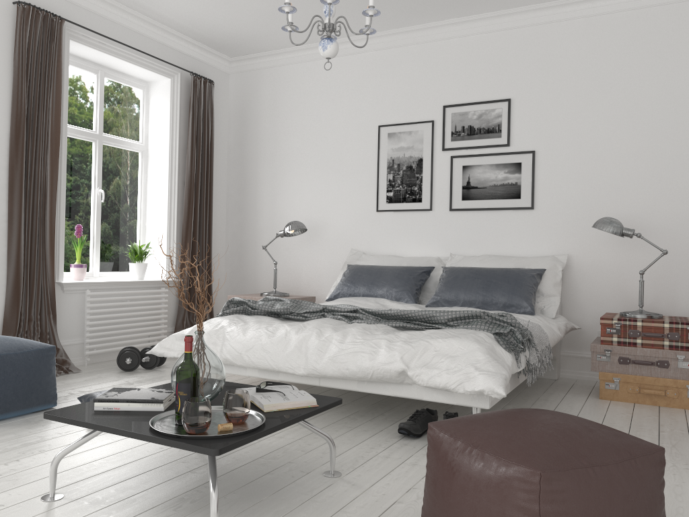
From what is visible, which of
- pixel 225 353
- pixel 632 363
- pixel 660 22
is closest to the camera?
pixel 225 353

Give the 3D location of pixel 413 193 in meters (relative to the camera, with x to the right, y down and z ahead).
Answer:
(0.63, -0.59, 5.44)

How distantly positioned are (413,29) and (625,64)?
1.82 m

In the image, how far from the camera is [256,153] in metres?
6.28

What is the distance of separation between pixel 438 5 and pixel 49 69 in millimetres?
3101

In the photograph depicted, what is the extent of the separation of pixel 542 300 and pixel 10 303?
3.90 m

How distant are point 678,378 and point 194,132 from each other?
461 cm

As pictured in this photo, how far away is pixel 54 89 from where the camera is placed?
452cm

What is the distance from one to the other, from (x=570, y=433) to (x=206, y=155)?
16.3 feet

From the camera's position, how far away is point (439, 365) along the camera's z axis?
113 inches

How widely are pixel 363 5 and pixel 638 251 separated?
2966 millimetres

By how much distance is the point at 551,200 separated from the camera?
4881 millimetres

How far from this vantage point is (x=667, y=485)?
2451 millimetres

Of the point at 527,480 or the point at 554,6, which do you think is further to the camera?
the point at 554,6

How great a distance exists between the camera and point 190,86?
19.5 feet

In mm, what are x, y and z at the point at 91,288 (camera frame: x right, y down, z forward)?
(-2078, 246, 4908)

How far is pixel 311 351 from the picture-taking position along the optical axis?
321 centimetres

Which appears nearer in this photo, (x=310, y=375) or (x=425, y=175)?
(x=310, y=375)

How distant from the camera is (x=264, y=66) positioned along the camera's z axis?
6223mm

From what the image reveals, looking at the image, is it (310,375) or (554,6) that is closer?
(310,375)

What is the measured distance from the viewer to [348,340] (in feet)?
10.4

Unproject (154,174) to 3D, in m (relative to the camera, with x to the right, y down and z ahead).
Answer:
(-1.86, -0.82, 5.83)

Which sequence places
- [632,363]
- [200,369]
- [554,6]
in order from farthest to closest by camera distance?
1. [554,6]
2. [632,363]
3. [200,369]
